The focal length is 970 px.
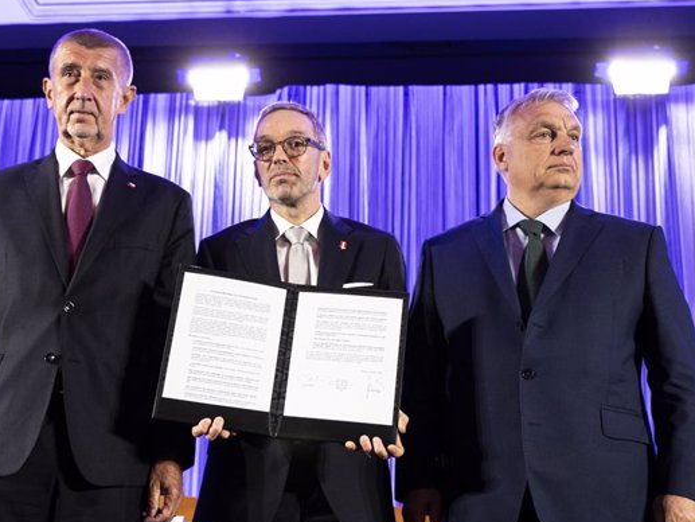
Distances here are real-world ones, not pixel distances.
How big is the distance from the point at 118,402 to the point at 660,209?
4728mm

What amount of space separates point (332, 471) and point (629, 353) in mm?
697

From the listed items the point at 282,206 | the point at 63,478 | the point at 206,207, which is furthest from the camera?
the point at 206,207

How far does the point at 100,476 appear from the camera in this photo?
6.13 ft

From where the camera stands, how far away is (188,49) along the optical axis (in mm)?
6731

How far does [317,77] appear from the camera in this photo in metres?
6.65

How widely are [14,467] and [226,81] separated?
4.82m

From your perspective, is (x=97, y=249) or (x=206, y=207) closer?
(x=97, y=249)

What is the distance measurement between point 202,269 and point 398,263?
52 cm

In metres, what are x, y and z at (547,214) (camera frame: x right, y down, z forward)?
(0.47, -0.11, 2.31)

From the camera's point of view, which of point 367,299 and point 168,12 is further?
point 168,12

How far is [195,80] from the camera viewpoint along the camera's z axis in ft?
21.0

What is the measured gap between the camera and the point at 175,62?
266 inches

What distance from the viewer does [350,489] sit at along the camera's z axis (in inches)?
79.0

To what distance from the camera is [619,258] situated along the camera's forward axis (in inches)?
86.3

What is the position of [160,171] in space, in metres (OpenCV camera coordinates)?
(-1.22, -0.59, 6.31)

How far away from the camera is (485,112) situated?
620cm

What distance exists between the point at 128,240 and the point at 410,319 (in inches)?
28.0

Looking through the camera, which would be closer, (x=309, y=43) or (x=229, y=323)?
(x=229, y=323)

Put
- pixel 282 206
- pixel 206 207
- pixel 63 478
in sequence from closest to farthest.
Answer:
pixel 63 478
pixel 282 206
pixel 206 207

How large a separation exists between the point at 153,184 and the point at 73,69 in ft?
1.06

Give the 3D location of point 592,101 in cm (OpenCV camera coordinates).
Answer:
(156, -102, 622)

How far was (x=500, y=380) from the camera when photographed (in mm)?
2109
